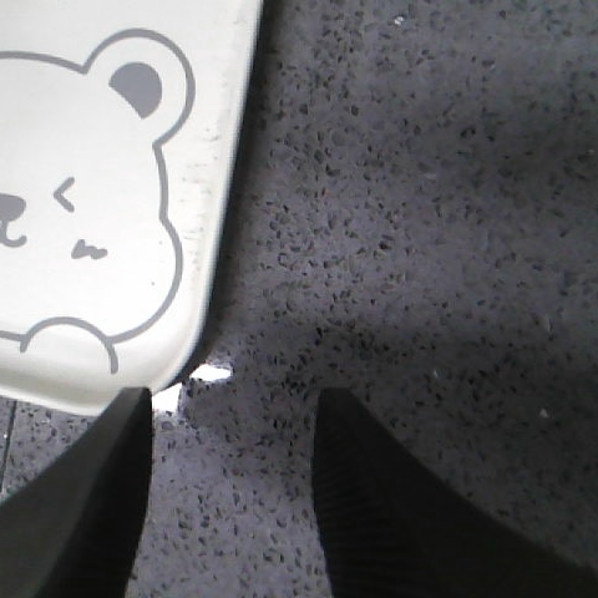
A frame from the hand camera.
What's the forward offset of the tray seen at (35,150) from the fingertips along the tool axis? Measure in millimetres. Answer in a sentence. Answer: For the fingertips to be even with the tray seen at (35,150), the arm must advance 93mm.
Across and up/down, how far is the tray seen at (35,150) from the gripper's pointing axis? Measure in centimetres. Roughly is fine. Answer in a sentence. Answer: The in-plane displacement from the gripper axis to the tray seen at (35,150) amounts to 6cm to the left and 4cm up.
